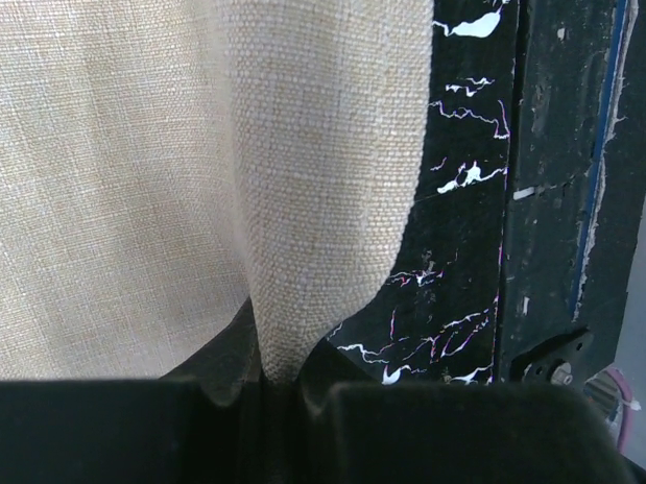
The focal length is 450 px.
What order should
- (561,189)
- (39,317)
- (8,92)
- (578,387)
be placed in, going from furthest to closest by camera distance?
(578,387)
(561,189)
(39,317)
(8,92)

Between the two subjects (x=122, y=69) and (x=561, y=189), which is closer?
(x=122, y=69)

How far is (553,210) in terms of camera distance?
0.262 metres

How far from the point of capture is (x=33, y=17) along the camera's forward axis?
10.8cm

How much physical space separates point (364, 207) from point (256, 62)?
35 mm

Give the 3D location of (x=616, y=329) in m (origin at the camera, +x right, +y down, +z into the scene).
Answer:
(0.215, 0.064, 0.350)

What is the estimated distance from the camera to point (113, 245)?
13.8 cm

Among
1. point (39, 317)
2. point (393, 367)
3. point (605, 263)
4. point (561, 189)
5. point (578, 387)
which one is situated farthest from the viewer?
point (578, 387)

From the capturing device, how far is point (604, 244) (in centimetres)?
30.0

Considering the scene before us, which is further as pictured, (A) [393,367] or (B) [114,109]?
(A) [393,367]

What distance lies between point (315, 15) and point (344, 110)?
18 mm

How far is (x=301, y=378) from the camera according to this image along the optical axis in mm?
82

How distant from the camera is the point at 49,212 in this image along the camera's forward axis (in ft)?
0.408

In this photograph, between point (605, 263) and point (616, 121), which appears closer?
point (616, 121)

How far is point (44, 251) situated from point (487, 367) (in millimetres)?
248

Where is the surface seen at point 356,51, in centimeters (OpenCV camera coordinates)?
(0.6, -3.5, 8.5)

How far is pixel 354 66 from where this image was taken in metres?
0.085

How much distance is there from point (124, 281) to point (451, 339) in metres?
0.177

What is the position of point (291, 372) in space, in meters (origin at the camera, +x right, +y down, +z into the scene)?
(-0.006, 0.027, 0.091)

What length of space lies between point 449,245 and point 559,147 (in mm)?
83

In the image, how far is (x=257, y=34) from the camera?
0.083 m

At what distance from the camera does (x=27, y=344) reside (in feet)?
0.434

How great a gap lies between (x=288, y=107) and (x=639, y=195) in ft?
0.983
